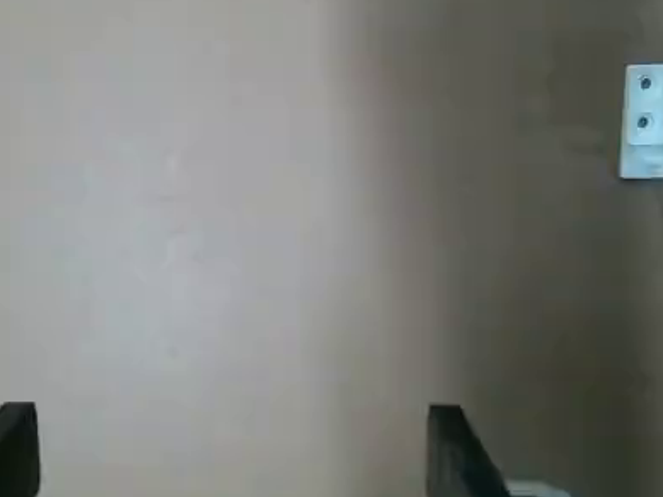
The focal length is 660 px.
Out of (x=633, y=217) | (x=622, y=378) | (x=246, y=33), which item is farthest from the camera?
(x=622, y=378)

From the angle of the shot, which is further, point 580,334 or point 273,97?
point 580,334

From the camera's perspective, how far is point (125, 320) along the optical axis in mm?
609

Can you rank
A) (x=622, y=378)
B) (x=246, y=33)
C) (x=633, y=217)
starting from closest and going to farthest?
(x=246, y=33), (x=633, y=217), (x=622, y=378)

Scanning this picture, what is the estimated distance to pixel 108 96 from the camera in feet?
1.810

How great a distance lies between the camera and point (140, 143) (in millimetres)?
566

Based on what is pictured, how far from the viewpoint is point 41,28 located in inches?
20.89

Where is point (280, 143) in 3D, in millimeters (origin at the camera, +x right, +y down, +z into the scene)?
(-46, -93, 576)

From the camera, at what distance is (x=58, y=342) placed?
24.02 inches

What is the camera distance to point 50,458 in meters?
0.643

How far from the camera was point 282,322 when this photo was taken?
623 mm

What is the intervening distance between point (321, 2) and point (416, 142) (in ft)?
0.480

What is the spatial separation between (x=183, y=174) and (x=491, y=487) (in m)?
0.502

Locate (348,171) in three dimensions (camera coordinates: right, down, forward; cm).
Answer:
(1.4, -7.0, 58.8)

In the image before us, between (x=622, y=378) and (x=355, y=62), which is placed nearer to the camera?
(x=355, y=62)

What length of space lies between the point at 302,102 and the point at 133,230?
190 millimetres

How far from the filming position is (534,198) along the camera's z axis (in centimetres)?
61.0

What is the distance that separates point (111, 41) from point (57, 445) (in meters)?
0.392

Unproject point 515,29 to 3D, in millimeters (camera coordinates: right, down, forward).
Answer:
(156, -188, 566)

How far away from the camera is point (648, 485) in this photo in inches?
27.56

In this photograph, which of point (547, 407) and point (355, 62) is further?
point (547, 407)

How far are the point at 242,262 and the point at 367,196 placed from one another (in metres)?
0.128

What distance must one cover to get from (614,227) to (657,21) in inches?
7.19
